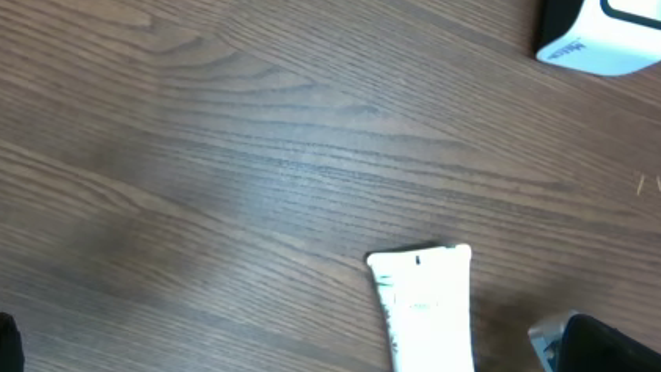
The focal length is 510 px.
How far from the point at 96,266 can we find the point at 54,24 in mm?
177

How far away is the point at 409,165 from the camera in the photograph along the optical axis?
41.7 cm

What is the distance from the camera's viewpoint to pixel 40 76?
0.34 metres

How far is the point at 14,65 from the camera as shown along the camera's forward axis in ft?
1.10

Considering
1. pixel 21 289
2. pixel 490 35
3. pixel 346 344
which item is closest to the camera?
pixel 21 289

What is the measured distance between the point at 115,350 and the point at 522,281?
1.077 ft

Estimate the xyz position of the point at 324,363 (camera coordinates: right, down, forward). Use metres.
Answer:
(-0.006, 0.137, 0.403)

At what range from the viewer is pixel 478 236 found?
434 millimetres

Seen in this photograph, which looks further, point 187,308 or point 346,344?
point 346,344

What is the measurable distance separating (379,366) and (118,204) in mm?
237

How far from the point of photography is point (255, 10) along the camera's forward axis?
0.38 m

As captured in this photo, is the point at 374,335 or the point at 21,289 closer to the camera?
the point at 21,289

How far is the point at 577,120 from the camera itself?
45.6 centimetres

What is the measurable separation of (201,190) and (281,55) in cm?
12.0

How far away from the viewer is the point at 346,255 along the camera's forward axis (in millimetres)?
405

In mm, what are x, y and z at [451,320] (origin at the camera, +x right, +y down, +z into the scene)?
(96, 108, 425)

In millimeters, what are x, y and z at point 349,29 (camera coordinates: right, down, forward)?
(14, -124, 401)

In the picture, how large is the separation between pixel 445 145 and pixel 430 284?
0.371 ft

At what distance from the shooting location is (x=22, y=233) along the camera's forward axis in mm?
342

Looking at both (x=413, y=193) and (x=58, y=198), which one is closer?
(x=58, y=198)

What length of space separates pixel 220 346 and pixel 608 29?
37.0 cm

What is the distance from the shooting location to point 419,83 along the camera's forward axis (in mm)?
418

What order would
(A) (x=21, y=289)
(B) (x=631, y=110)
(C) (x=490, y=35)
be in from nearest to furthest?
(A) (x=21, y=289), (C) (x=490, y=35), (B) (x=631, y=110)
